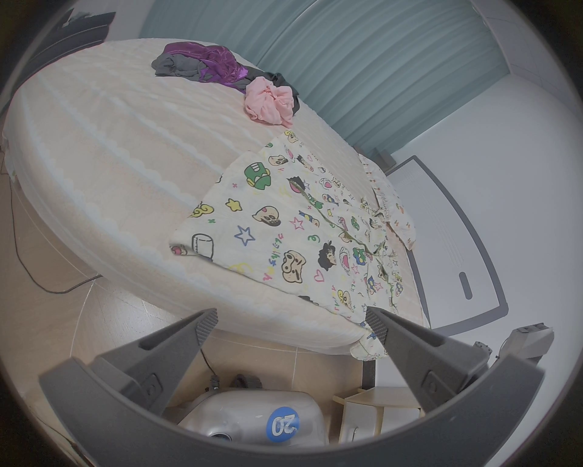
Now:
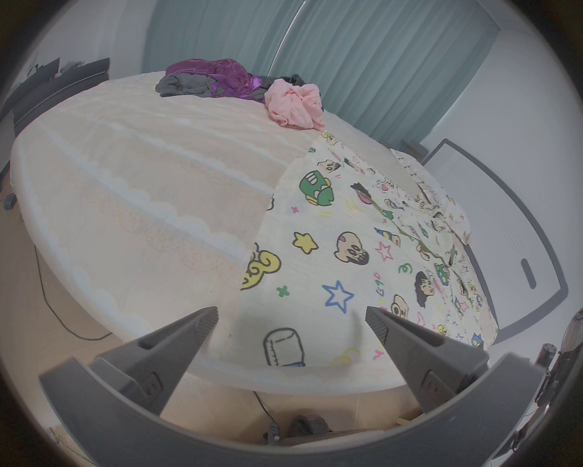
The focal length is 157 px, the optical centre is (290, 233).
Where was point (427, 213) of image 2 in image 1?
[368, 213]
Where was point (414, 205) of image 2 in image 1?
[355, 204]
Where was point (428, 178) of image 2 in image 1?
[385, 186]
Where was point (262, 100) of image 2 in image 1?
[243, 90]
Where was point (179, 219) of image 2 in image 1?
[163, 182]
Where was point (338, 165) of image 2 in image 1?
[286, 161]
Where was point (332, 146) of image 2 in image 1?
[291, 144]
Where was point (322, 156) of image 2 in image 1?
[276, 151]
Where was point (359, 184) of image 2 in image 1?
[298, 178]
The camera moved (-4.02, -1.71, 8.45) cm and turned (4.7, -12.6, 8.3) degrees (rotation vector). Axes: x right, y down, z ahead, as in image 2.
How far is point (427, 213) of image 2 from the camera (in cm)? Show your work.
Same point in image 1: (368, 213)
Lens distortion: too large to triangulate
Depth by eye ≈ 39.0 cm
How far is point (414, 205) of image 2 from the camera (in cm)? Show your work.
Same point in image 1: (355, 204)
Lens distortion: too large to triangulate
Depth by eye ≈ 38.1 cm
